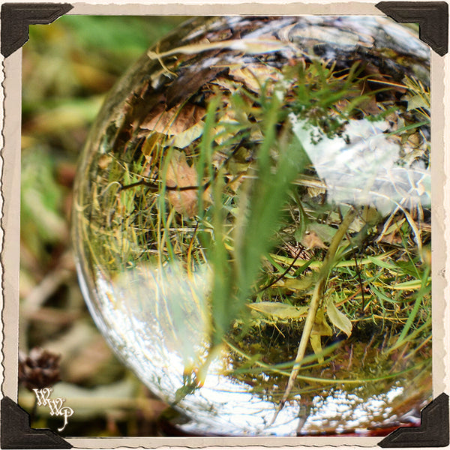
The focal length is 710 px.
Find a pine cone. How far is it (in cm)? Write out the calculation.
Position in the image: (39, 369)
Edge pixels: (19, 377), (60, 358)
Span in pixels = √((60 - 19)² + (377 - 358)²) = 45 px
Physical span ≈ 1.4 cm
Distance = focal length × physical span / span in pixels = 710 × 1.4 / 45 = 22.1 cm
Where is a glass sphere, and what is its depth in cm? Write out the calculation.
Position in the image: (268, 226)
Edge pixels: (253, 19), (280, 433)
Span in pixels = √((280 - 253)² + (433 - 19)²) = 415 px
Physical span ≈ 10.5 cm
Distance = focal length × physical span / span in pixels = 710 × 10.5 / 415 = 18.0 cm
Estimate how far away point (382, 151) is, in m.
0.173
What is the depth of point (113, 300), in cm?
19.2
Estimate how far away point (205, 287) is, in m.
0.176
